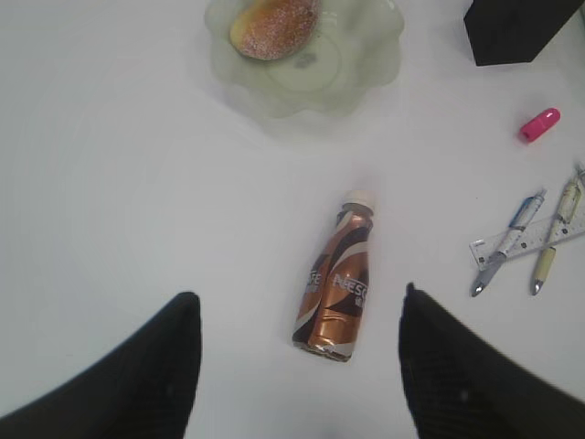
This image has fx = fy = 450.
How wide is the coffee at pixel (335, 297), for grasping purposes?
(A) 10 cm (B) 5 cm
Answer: (B)
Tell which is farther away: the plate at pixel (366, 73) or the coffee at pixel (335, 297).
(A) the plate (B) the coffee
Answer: (A)
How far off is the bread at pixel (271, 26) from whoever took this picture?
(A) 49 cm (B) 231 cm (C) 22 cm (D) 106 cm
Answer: (A)
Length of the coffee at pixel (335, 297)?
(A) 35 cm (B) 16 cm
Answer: (B)
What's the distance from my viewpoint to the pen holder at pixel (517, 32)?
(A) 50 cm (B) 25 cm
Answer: (A)
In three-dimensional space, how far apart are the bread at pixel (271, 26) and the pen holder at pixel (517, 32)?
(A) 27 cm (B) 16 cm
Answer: (A)
